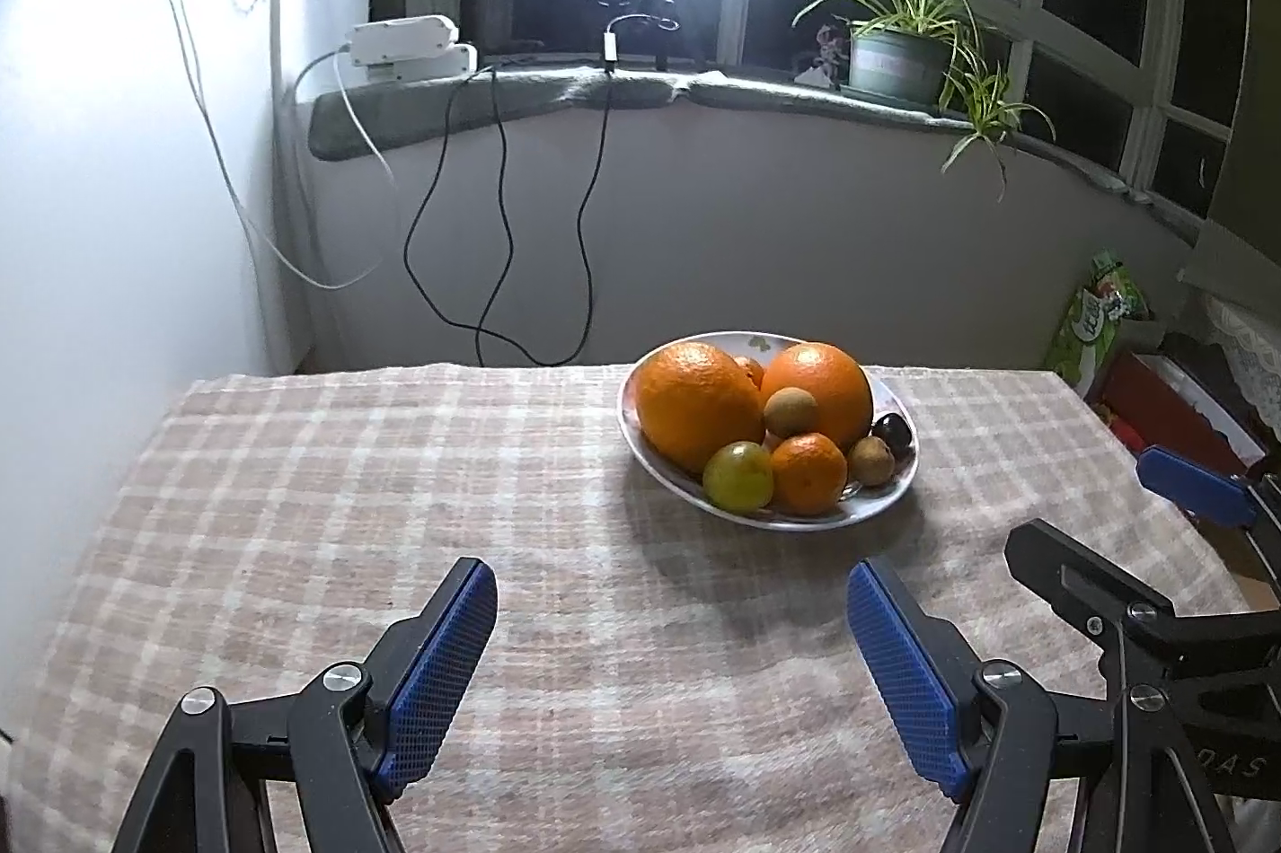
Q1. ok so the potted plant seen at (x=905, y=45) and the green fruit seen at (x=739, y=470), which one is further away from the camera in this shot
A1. potted plant

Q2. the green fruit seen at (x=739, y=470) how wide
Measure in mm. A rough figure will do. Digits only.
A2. 32

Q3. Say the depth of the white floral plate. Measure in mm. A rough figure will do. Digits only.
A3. 271

